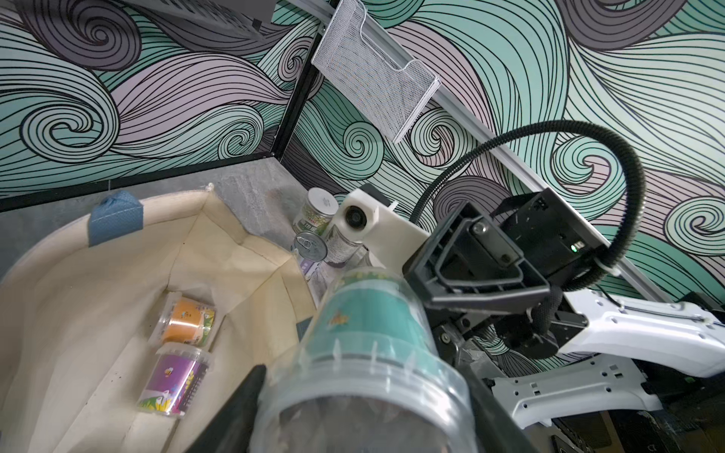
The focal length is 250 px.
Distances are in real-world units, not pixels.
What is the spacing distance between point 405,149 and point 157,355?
2.063 feet

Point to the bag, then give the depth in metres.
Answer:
(87,305), 0.255 metres

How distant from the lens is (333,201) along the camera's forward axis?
2.066 feet

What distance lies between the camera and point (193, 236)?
0.961 feet

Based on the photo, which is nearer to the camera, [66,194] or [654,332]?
[654,332]

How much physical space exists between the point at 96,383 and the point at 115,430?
57mm

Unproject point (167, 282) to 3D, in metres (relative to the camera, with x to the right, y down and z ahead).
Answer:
(-0.269, 0.069, 0.360)

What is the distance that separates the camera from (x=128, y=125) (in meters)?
0.447

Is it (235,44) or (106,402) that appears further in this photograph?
(235,44)

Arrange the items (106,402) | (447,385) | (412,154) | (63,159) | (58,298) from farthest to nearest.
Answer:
(412,154) > (63,159) > (106,402) > (58,298) > (447,385)

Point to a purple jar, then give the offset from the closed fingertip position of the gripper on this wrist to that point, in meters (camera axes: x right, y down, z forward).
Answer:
(176, 380), offset (-0.225, 0.123, 0.219)

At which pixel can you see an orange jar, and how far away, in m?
(188, 321), 0.348 m

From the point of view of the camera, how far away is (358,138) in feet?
2.348

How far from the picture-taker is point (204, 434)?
0.065 metres

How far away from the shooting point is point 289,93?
2.352 feet

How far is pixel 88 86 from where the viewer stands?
1.224ft

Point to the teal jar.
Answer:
(372, 313)

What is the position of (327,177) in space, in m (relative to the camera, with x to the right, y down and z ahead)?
(-0.097, -0.156, 0.802)

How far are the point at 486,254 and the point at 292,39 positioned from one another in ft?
2.209

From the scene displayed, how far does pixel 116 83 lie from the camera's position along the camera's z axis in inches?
15.60

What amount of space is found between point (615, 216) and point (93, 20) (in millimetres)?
955
